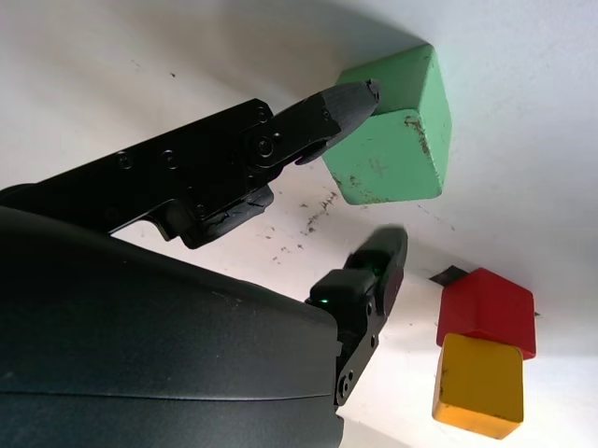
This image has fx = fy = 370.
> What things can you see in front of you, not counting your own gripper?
Green, red and orange-yellow blocks
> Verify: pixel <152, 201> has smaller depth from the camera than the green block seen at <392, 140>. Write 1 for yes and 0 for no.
1
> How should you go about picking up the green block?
Open the fingers wide enough to straddle it, then close them evenly on two opposite sides before lifting.
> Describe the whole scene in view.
My black gripper reaches in from the left over a whitish surface with dark specks and scuffs. A green block sits near the upper finger, and a red block and an orange-yellow block are close together at the lower right.
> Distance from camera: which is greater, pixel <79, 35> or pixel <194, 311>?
Pixel <79, 35>
